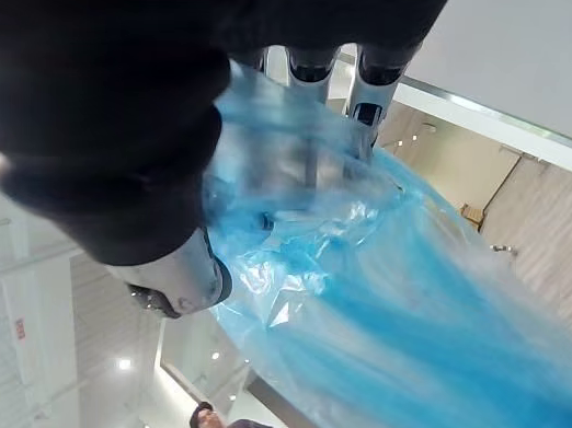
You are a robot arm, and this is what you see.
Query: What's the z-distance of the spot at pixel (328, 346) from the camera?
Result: 140 millimetres
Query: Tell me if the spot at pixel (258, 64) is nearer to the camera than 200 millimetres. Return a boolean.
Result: true
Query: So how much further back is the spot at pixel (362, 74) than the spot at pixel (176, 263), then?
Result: 44 millimetres
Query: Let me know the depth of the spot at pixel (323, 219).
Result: 121 millimetres
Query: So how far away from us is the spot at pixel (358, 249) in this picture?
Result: 127 millimetres
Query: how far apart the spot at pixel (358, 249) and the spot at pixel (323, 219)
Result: 19 millimetres
